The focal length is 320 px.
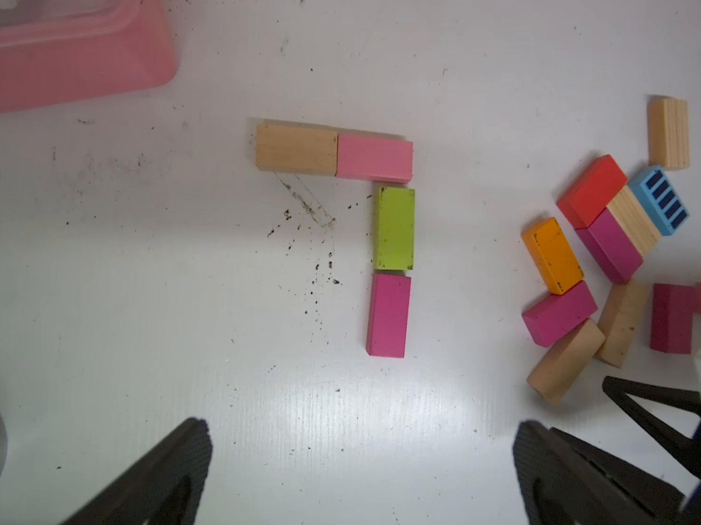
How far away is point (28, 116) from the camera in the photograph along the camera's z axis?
0.741 ft

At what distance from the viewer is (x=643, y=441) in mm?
289

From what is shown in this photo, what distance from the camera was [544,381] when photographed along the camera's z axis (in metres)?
0.263

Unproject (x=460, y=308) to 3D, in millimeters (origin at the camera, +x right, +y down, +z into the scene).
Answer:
(94, 37, 265)

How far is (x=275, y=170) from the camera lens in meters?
0.241

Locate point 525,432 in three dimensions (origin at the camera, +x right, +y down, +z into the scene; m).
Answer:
(0.050, 0.045, 0.088)

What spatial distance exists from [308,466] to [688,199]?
1.387ft

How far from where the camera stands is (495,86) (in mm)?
268

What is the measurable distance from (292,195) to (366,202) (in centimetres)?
5.8

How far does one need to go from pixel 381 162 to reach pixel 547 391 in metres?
0.227

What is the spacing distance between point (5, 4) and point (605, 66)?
0.425 meters

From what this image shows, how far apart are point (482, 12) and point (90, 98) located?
0.315m

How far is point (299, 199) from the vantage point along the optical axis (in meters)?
0.248

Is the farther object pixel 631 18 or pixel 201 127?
pixel 631 18

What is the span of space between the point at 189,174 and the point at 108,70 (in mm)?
71

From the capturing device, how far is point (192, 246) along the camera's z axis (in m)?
0.238

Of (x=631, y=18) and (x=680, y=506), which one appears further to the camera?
(x=631, y=18)

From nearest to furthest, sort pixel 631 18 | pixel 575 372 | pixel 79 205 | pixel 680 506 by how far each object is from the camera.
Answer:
pixel 680 506 → pixel 79 205 → pixel 575 372 → pixel 631 18

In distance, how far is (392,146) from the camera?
24.2cm

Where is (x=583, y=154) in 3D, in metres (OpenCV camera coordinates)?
(0.215, -0.094, 0.280)

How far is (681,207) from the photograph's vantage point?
0.277 meters

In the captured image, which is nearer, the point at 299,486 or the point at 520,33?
the point at 299,486

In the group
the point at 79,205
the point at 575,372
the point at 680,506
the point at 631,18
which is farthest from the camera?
the point at 631,18
